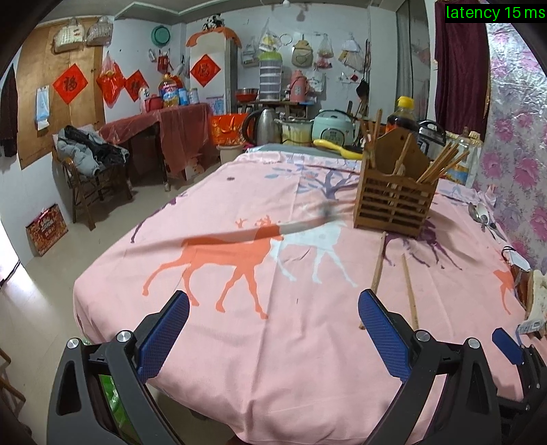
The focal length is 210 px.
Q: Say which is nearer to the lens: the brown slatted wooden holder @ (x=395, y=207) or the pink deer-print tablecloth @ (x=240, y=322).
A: The pink deer-print tablecloth
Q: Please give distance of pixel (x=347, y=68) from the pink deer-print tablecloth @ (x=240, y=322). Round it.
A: 268 centimetres
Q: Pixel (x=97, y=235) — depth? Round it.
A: 118 centimetres
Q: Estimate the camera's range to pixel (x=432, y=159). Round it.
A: 79 centimetres
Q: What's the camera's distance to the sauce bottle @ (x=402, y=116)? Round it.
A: 32 centimetres
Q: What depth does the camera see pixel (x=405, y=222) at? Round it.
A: 35 centimetres
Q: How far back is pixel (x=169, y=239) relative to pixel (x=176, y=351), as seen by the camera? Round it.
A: 14 centimetres
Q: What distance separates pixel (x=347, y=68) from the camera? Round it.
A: 177 centimetres
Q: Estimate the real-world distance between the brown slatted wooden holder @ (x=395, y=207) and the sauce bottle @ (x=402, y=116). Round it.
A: 19 centimetres
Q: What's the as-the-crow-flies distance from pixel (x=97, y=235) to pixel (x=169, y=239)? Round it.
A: 145 centimetres
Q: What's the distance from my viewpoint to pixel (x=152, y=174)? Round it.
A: 216 centimetres
